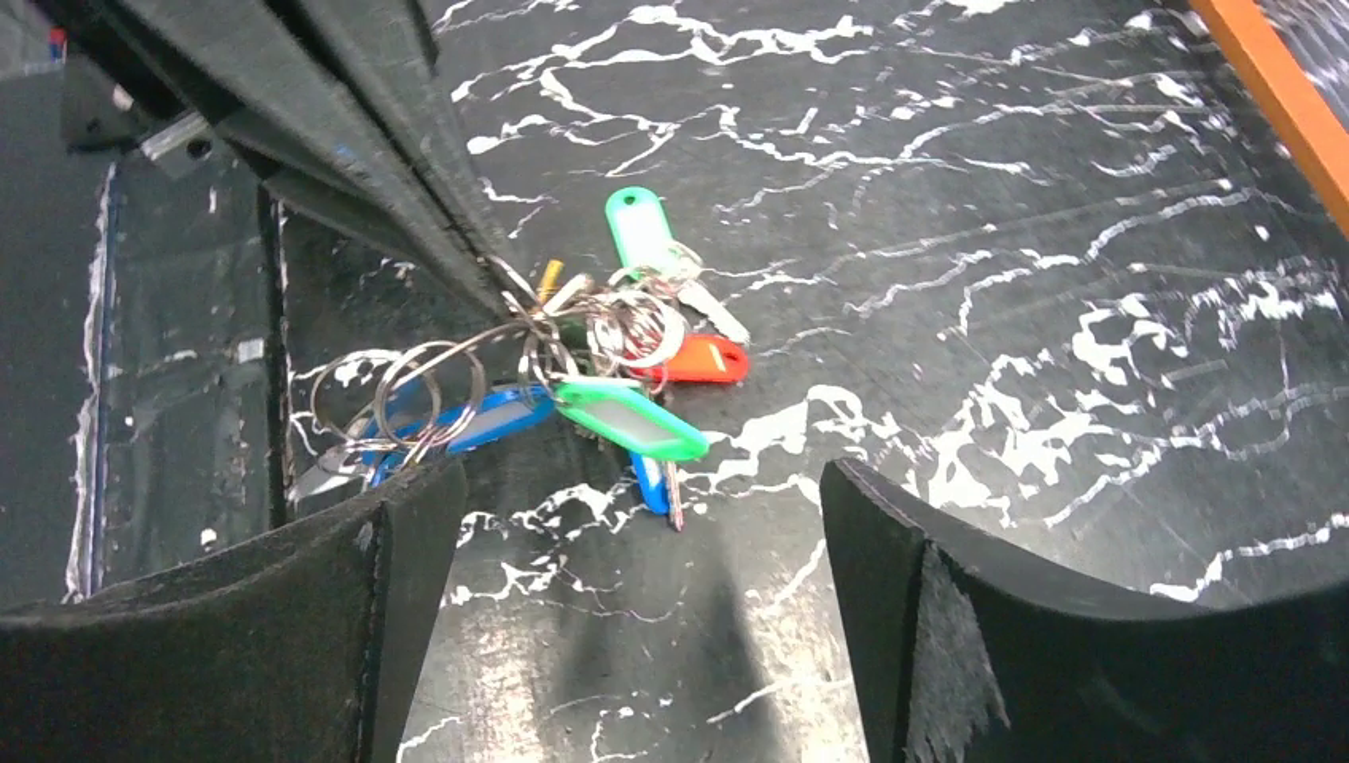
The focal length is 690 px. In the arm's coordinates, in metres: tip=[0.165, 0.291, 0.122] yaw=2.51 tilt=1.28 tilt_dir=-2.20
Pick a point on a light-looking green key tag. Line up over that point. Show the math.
Light-looking green key tag: at (602, 404)
Going straight down, the gripper lands at: (652, 555)
Offset right in the picture ≈ -0.010 m
Offset up in the picture ≈ 0.021 m
Picture right, in the arm's axes = (cos(yaw), sin(yaw)) = (cos(2.51), sin(2.51)) = (-0.807, 0.590)
Picture up, in the arm's axes = (-sin(yaw), cos(yaw)) = (-0.590, -0.807)
Move = offset right * picture right + offset up * picture up = -0.010 * (-0.807, 0.590) + 0.021 * (-0.590, -0.807) = (-0.004, -0.023) m
Target = tip + move = (0.165, 0.291) + (-0.004, -0.023) = (0.161, 0.268) m
Length of the move = sqrt((-0.004)^2 + (-0.023)^2) = 0.023 m
Lined up before the move (within 0.02 m)? 0.023 >= 0.02, so no
